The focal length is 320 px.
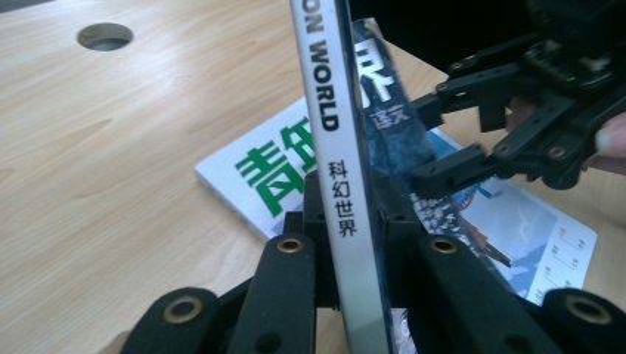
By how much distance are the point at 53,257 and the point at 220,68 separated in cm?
21.4

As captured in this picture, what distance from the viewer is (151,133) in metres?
0.26

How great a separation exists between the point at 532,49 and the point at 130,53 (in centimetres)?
33.9

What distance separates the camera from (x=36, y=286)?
0.18 m

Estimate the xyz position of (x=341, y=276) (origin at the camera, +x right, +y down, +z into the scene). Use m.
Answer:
(0.006, 0.020, 0.064)

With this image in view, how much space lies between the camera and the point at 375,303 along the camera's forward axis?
6.4 cm

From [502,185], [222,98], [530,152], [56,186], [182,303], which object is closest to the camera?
[182,303]

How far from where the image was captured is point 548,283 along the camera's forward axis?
9.00 inches

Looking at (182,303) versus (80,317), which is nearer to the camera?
(182,303)

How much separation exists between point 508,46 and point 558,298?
20.6cm

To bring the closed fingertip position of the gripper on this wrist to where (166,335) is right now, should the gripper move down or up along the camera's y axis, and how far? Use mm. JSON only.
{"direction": "down", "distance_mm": 18}

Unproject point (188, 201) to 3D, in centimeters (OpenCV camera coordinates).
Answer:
(-9.1, 1.8, 23.1)

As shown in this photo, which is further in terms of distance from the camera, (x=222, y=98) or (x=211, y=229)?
(x=222, y=98)

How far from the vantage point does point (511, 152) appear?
0.16 meters

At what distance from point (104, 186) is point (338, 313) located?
0.18 metres

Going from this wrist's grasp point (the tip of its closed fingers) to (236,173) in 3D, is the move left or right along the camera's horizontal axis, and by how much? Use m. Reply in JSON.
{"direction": "left", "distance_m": 0.065}

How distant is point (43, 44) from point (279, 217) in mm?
288

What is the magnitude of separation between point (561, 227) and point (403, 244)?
0.845 feet

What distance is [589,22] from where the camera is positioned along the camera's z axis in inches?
6.21

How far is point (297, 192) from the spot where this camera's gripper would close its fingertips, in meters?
0.12

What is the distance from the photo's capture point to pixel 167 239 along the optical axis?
0.696ft

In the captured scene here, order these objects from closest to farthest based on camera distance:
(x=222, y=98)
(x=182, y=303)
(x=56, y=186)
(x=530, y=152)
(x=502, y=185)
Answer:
(x=182, y=303) < (x=530, y=152) < (x=56, y=186) < (x=502, y=185) < (x=222, y=98)

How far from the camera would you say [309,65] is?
0.06 meters

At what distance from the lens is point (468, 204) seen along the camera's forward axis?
0.26m

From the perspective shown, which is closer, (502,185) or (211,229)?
(211,229)

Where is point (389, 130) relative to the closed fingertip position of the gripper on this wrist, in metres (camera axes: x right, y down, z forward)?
(0.034, -0.034, 0.073)

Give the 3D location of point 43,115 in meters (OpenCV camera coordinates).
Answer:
(-0.215, -0.049, 0.253)
